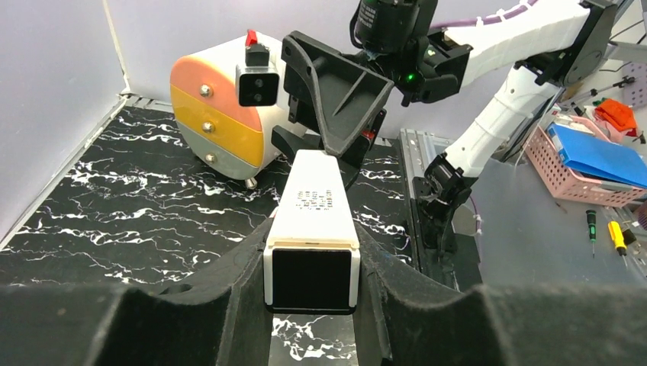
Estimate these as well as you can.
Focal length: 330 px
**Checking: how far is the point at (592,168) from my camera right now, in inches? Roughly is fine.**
30 inches

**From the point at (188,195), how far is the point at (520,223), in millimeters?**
731 millimeters

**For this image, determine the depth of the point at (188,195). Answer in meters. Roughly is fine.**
0.66 meters

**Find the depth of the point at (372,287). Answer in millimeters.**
84 millimeters

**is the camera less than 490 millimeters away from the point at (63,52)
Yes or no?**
no

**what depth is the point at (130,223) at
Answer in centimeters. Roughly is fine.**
60 centimeters

